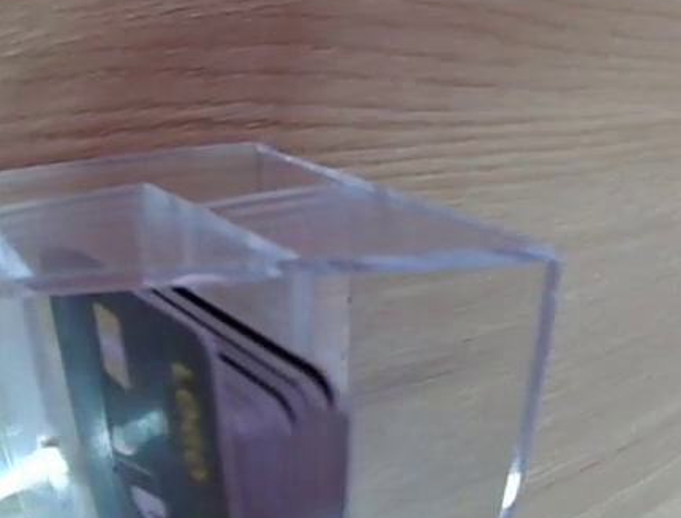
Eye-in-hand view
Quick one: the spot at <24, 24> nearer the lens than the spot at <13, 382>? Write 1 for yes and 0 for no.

1

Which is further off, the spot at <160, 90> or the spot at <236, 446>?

the spot at <160, 90>

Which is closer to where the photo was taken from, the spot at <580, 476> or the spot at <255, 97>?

the spot at <255, 97>

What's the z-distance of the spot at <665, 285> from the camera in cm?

19.1 centimeters

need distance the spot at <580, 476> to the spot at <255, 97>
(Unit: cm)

16.6 centimeters

